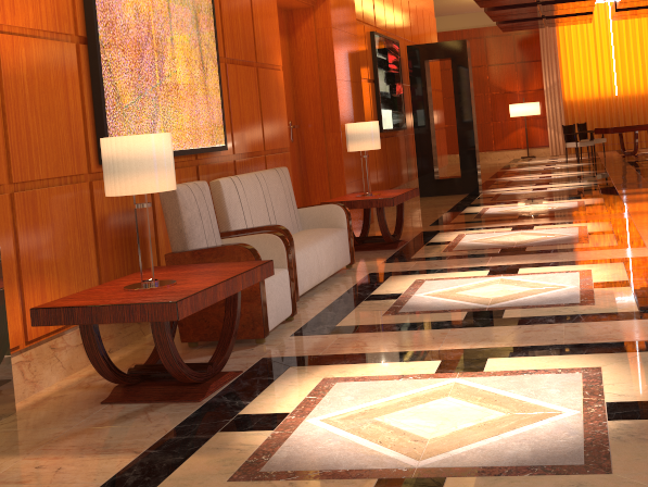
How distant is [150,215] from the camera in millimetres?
6433

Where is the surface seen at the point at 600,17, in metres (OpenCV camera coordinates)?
(7.55, -6.13, 25.39)

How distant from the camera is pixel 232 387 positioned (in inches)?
191

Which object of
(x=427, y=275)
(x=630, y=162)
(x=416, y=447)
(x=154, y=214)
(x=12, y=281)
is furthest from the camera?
(x=630, y=162)

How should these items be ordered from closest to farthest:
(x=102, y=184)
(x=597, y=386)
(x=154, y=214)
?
(x=597, y=386) < (x=102, y=184) < (x=154, y=214)

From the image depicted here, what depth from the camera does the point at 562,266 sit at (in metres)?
7.42

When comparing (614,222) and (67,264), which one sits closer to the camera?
(67,264)

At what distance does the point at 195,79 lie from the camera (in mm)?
7137

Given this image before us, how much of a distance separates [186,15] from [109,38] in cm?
126

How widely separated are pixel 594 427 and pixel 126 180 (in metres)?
2.37

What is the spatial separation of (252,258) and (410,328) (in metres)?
1.03

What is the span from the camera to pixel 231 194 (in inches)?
276

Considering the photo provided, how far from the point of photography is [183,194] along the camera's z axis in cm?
589

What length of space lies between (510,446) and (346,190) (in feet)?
24.9

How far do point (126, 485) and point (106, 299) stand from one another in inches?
43.6

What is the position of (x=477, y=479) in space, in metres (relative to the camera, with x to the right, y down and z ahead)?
(0.52, 0.79, 3.29)

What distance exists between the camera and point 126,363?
18.5 ft

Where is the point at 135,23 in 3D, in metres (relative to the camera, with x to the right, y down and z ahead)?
(-1.22, -1.42, 6.21)

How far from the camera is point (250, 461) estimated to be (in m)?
3.74

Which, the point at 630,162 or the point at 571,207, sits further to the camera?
the point at 630,162

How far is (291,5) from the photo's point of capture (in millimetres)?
10568

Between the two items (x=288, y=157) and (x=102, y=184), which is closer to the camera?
(x=102, y=184)

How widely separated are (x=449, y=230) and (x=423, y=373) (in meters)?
5.97
